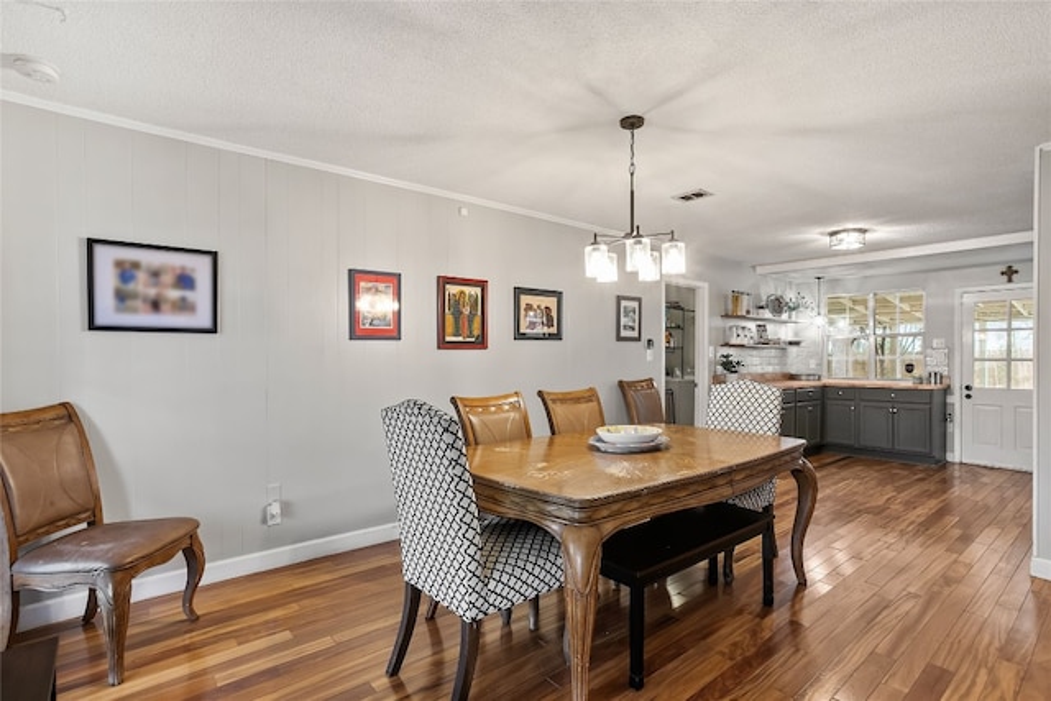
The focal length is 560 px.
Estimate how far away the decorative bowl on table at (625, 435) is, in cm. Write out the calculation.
Opposite edges: (596, 434), (663, 434)
Real size ≈ 30.3 cm
Apparent size = 663 - 596 = 67 px
Distance = focal length × real size / apparent size = 560 × 30.3 / 67 = 253.3 cm
